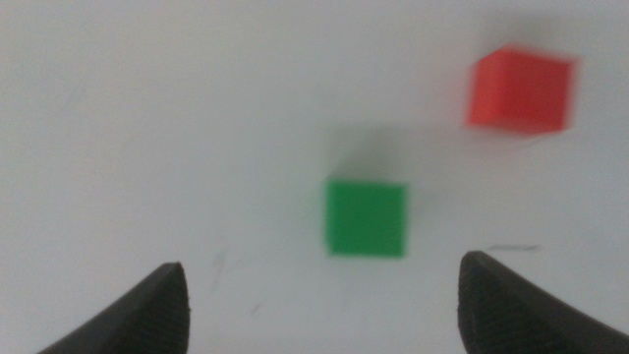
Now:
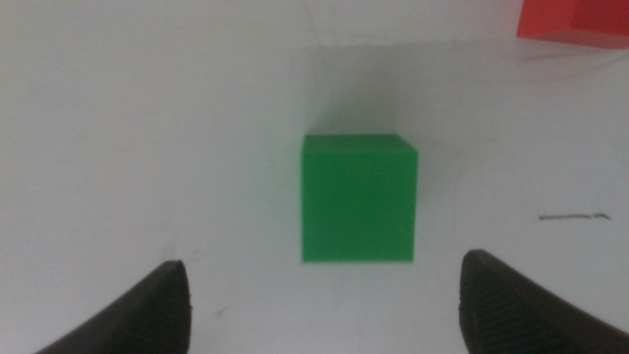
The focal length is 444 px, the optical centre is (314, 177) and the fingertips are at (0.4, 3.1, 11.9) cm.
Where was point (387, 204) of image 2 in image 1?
[387, 216]
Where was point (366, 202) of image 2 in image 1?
[373, 213]
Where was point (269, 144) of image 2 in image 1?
[300, 183]
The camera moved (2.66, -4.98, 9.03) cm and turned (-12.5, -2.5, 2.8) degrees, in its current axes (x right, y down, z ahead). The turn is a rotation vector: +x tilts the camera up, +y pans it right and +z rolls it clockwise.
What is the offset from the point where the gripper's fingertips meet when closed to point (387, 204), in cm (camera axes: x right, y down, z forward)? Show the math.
Match in image 1: (387, 216)
Lens distortion: small
Corrected for the turn = (387, 216) rotated by (12.5, 2.5, -2.8) degrees = (407, 114)
Parallax in y = 114 - 204 = -90 px
Pixels from centre = 114 - 177 = -63 px
Depth = (focal length · move down - pixels from centre · move ahead) / parallax = (444 · (-4.98) - (-63) · 9.03) / (-90) = (-2211.12 - (-568.89)) / (-90) = -1642.23 / (-90) = 18.2 cm
Right of the camera = (x - centre x) · depth / focal length = (387 - 314) · 18.2 / 444 = 3.0 cm
Down from the camera = (y - centre y) · depth / focal length = (204 - 177) · 18.2 / 444 = 1.1 cm
Offset = (right, down, depth) - fingertips = (3.0, 1.1, 18.2) - (0.4, 3.1, 11.9) = (2.6, -2.0, 6.3) cm
Would closing now pinch that exact spot? no
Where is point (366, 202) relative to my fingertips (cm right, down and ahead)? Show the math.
Match in image 1: (373, 213)
Lens distortion: small
Corrected for the turn = (373, 213) rotated by (12.5, 2.5, -2.8) degrees = (393, 112)
Parallax in y = 112 - 202 = -90 px
Pixels from centre = 112 - 177 = -65 px
Depth = (focal length · move down - pixels from centre · move ahead) / parallax = (444 · (-4.98) - (-65) · 9.03) / (-90) = (-2211.12 - (-586.95)) / (-90) = -1624.17 / (-90) = 18.0 cm
Right of the camera = (x - centre x) · depth / focal length = (366 - 314) · 18.0 / 444 = 2.1 cm
Down from the camera = (y - centre y) · depth / focal length = (202 - 177) · 18.0 / 444 = 1.0 cm
Offset = (right, down, depth) - fingertips = (2.1, 1.0, 18.0) - (0.4, 3.1, 11.9) = (1.7, -2.1, 6.1) cm
Would closing now pinch that exact spot? no
